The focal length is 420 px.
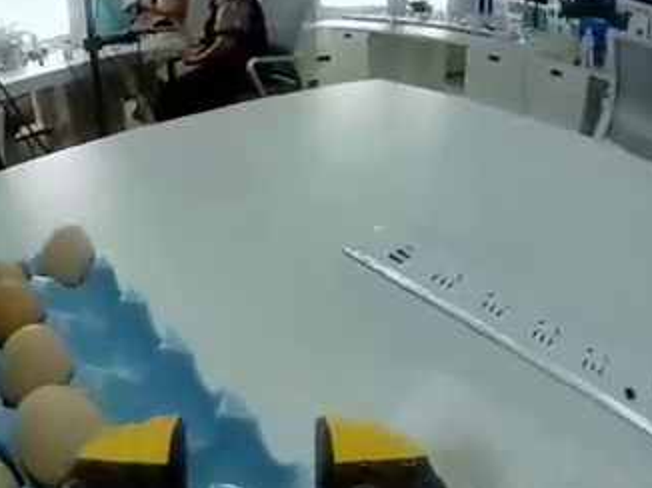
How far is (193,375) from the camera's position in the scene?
0.178 m

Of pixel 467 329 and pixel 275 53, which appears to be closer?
pixel 467 329

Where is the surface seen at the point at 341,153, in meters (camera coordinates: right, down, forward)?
(0.020, -0.110, 0.503)

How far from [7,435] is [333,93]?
0.789 metres

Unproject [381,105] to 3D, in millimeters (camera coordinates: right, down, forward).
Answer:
(104, -247, 724)

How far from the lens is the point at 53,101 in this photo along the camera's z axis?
214.7cm

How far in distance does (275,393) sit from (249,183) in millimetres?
264

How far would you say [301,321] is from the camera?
0.833 ft

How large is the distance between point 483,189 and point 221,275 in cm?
29.3

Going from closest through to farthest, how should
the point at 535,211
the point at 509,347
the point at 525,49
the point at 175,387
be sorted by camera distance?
1. the point at 175,387
2. the point at 509,347
3. the point at 535,211
4. the point at 525,49

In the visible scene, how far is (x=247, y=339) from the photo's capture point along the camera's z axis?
23.9cm

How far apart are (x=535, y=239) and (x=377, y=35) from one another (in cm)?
285.7

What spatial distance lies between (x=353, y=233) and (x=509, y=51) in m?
2.293

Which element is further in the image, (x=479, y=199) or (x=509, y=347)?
(x=479, y=199)

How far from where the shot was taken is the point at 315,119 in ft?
2.076

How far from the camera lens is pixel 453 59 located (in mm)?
3632

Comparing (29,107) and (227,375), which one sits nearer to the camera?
(227,375)

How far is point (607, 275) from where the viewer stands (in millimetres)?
301

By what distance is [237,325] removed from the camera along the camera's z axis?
0.812 feet

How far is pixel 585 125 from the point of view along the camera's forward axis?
1.954 metres

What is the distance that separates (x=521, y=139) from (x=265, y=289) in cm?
51.6

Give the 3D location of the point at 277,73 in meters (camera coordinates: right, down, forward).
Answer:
(-0.220, -0.834, 1.922)

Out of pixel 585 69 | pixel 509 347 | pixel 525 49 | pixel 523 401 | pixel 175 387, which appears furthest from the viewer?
pixel 525 49
